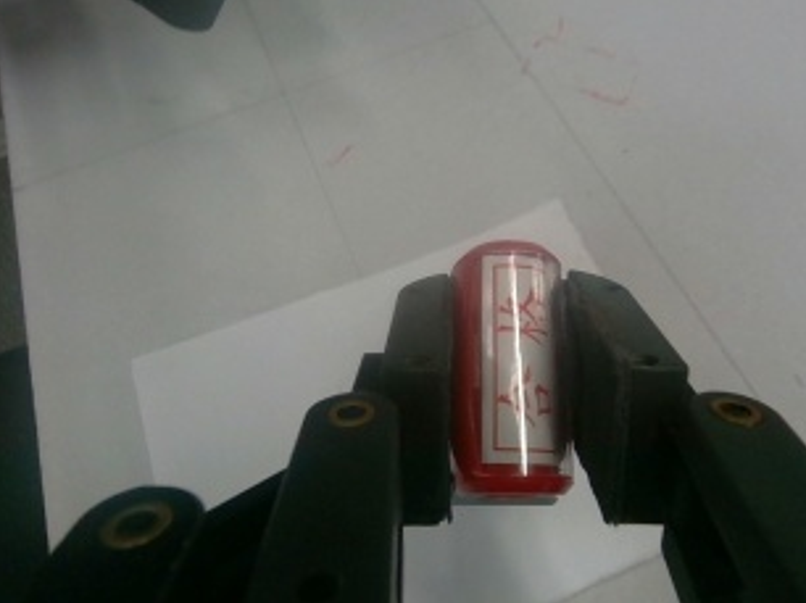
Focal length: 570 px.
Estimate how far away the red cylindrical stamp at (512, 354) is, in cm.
9.2
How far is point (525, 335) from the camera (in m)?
0.092
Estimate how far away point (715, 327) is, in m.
0.175
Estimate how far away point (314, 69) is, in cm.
23.0
